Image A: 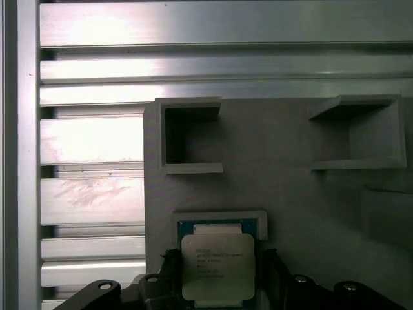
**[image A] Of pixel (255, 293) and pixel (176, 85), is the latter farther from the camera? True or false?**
True.

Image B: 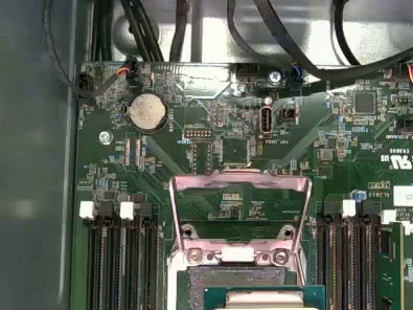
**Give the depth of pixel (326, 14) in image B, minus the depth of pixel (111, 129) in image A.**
23.5 cm.

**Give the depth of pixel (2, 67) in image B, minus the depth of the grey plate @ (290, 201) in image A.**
19.4 cm.

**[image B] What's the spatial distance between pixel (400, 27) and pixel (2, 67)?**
36.8 cm.

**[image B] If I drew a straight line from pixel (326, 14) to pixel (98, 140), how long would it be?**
25.2 cm.

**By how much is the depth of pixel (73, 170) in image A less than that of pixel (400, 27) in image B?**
23.1 cm.

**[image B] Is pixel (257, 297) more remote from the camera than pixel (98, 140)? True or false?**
False.

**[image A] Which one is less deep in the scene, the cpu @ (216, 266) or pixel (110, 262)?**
The cpu @ (216, 266).

